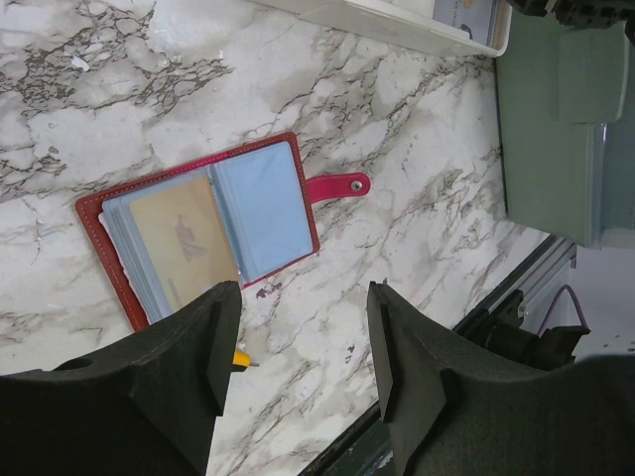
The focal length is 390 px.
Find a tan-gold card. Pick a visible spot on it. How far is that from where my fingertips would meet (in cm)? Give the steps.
Where the fingertips would meet: pixel (303, 292), depth ≈ 14.9 cm
Tan-gold card: pixel (180, 223), depth ≈ 25.4 cm
Forward = object depth − fingertip depth = 25.4 − 14.9 = 10.5 cm
Right of the fingertips ≈ -8.5 cm
Down from the fingertips ≈ -3.1 cm
Straight-line distance = √(forward² + right² + down²) = √(10.5² + (-8.5)² + (-3.1)²) = 13.9 cm
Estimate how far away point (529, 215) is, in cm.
52.2
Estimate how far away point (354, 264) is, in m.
0.384
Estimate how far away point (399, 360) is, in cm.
9.7
